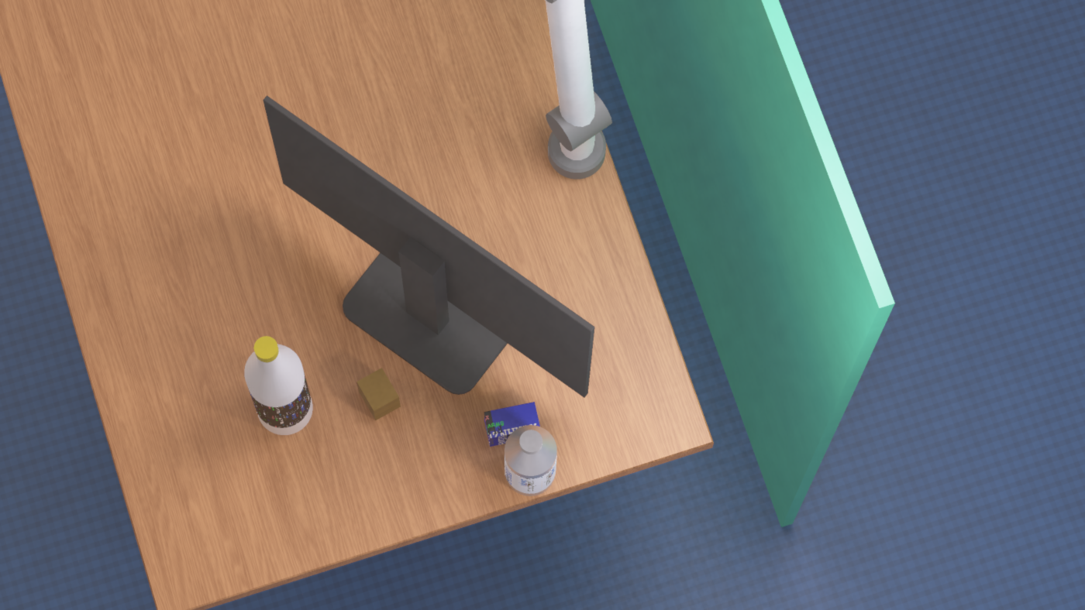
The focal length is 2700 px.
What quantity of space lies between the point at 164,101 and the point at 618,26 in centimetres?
94.4

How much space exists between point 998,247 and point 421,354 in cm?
127.2

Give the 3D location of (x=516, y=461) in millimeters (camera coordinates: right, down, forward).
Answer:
(-34, 206, 3547)

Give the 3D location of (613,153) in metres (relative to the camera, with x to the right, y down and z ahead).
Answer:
(0.121, -0.258, 4.602)

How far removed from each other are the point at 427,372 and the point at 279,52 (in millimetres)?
524

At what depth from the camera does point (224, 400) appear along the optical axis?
12.147 feet

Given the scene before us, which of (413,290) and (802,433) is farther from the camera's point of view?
(802,433)

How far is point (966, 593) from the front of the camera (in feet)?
14.392

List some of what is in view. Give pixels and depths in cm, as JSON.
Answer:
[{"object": "bottle", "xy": [530, 460], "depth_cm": 353.6}, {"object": "block", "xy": [378, 394], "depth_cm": 365.4}]

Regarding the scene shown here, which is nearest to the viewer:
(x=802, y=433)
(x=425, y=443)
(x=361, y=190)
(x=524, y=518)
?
(x=361, y=190)

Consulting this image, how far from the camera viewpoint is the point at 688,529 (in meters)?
4.413

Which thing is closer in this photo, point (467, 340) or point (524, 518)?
point (467, 340)

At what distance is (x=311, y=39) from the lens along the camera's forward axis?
3859 mm

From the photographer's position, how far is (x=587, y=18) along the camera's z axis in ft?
15.333

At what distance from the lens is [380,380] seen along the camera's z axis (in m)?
3.659

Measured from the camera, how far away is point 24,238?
178.97 inches

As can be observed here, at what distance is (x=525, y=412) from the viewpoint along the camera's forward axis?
3.651 metres

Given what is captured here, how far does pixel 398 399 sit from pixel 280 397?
21.0 cm
